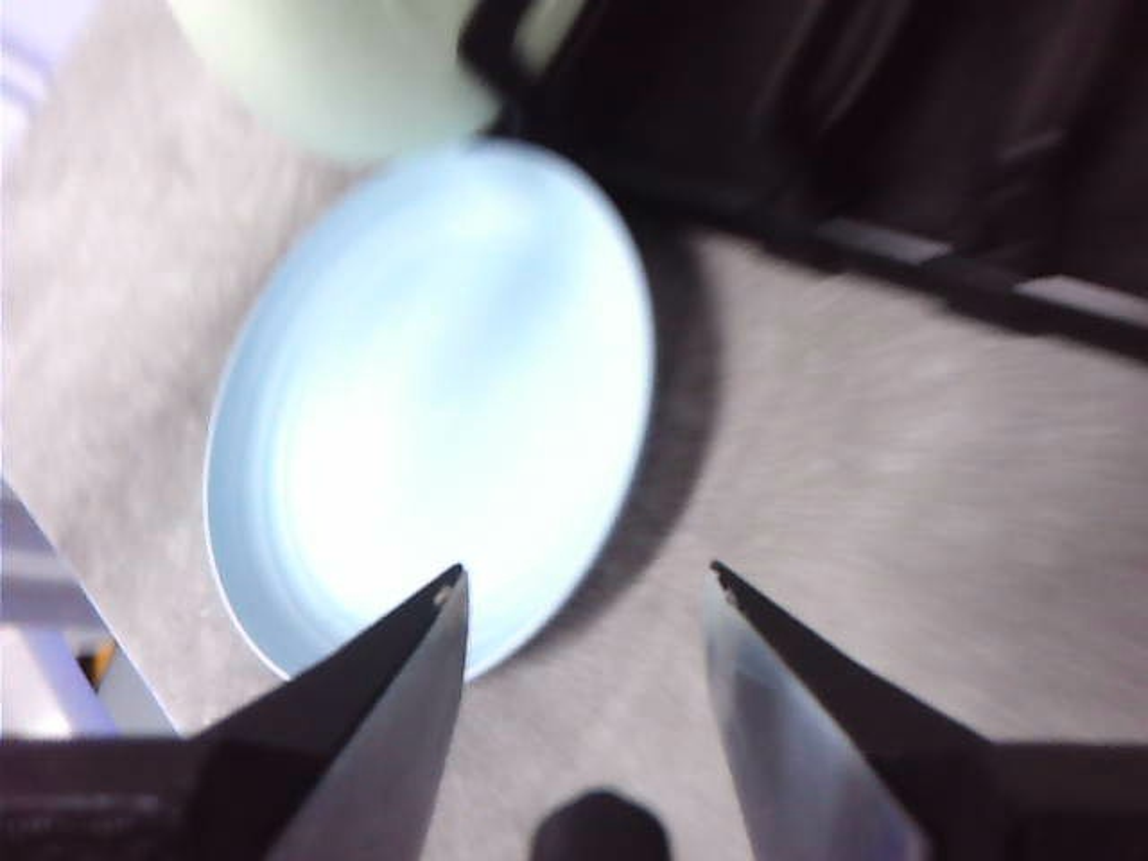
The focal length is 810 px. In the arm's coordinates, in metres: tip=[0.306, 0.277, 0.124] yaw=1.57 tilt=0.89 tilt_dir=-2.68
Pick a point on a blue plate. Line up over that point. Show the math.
Blue plate: pixel (436, 393)
Going straight down, the gripper lands at: (794, 687)
Gap right in the image ≈ -0.127 m
Gap up in the image ≈ 0.111 m
Image right, in the arm's axes = (cos(yaw), sin(yaw)) = (cos(1.57), sin(1.57)) = (0.001, 1.000)
Image up, in the arm's axes = (-sin(yaw), cos(yaw)) = (-1.000, 0.001)
Move = gap right × image right + gap up × image up = -0.127 × (0.001, 1.000) + 0.111 × (-1.000, 0.001) = (-0.111, -0.127) m
New position = tip + move = (0.306, 0.277) + (-0.111, -0.127) = (0.195, 0.150) m
Length of the move = √((-0.111)² + (-0.127)²) = 0.169 m
Lined up before moving (within 0.02 m)? 0.169 ≥ 0.02, so no
